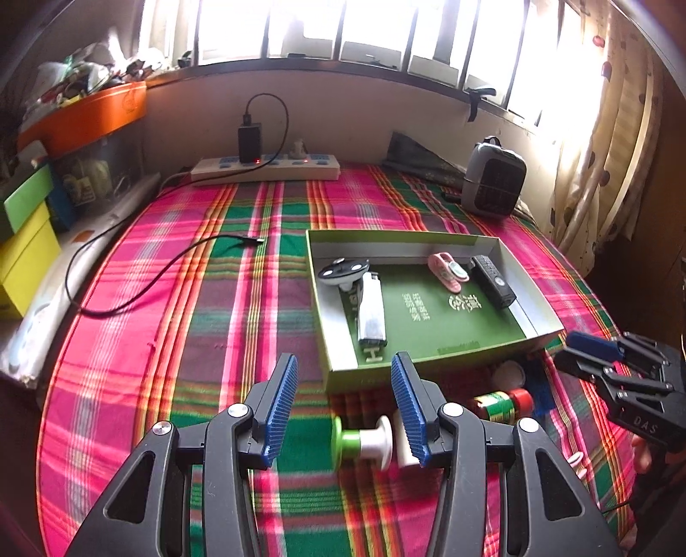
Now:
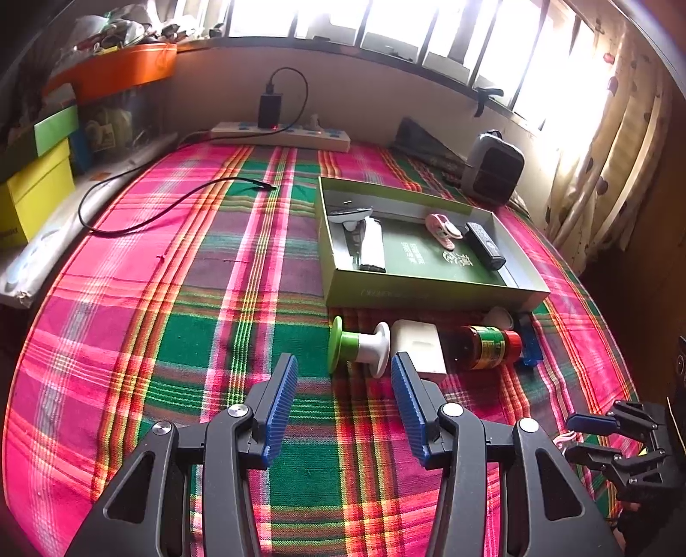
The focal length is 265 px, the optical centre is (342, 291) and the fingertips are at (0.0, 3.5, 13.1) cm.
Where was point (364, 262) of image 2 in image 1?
[363, 336]
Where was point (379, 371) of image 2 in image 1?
[384, 466]
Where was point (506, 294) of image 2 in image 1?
[517, 346]
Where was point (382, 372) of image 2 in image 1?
[387, 466]
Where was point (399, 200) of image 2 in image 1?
[397, 242]
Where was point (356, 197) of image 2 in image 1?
[350, 247]
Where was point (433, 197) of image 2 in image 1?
[434, 233]
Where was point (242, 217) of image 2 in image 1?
[229, 286]
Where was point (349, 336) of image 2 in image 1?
[350, 436]
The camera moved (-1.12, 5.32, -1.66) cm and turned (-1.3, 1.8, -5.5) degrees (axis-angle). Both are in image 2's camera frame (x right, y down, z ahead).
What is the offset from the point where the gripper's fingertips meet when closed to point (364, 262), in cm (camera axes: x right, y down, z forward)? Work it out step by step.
Match in image 1: (363, 336)
Lens distortion: small
With the camera's turn undone = (363, 336) rotated by (1.3, -1.8, 5.5) degrees = (350, 331)
Shift in y = 331 − 262 = 69 px
Pixels from centre = 331 − 291 = 40 px
Depth = (focal length × move down − pixels from centre × move ahead) / shift = (265 × 5.32 − 40 × (-1.66)) / 69 = (1409.8 − (-66.4)) / 69 = 1476.2 / 69 = 21.4 cm
Right of the camera = (x − centre x) × depth / focal length = (364 − 342) × 21.4 / 265 = 1.8 cm
Down from the camera = (y − centre y) × depth / focal length = (262 − 291) × 21.4 / 265 = -2.3 cm
Offset = (right, down, depth) − fingertips = (1.8, -2.3, 21.4) − (0.0, 3.5, 13.1) = (1.8, -5.8, 8.3) cm
If I closed now, would that point be between the fingertips? no
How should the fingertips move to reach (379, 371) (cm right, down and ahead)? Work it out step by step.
Match in image 1: (384, 466)
Lens distortion: too large to triangulate
Depth by eye ≈ 14.6 cm
Right of the camera ≈ 2.1 cm
Down from the camera ≈ 4.6 cm
Offset = (right, down, depth) − fingertips = (2.1, 4.6, 14.6) − (0.0, 3.5, 13.1) = (2.1, 1.1, 1.5) cm
If I closed now, would that point be between the fingertips? maybe
